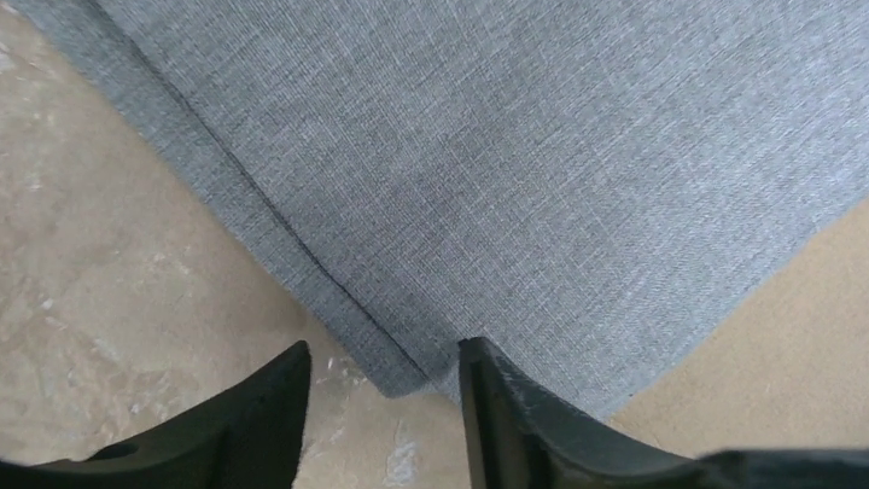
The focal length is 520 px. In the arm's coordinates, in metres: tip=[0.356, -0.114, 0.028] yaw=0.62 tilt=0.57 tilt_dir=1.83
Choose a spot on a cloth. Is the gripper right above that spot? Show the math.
Cloth: at (520, 157)
Going straight down, the gripper lands at: (383, 325)
Gap right in the image ≈ 0.043 m
Gap up in the image ≈ 0.050 m
Image right, in the arm's axes = (cos(yaw), sin(yaw)) = (cos(0.62), sin(0.62)) = (0.814, 0.581)
Image up, in the arm's axes = (-sin(yaw), cos(yaw)) = (-0.581, 0.814)
Move = gap right × image right + gap up × image up = 0.043 × (0.814, 0.581) + 0.050 × (-0.581, 0.814) = (0.006, 0.066) m
New position = tip + move = (0.356, -0.114) + (0.006, 0.066) = (0.362, -0.048) m
Distance to move = √(0.006² + 0.066²) = 0.066 m
Lined up (within 0.02 m)? 0.066 ≥ 0.02, so no
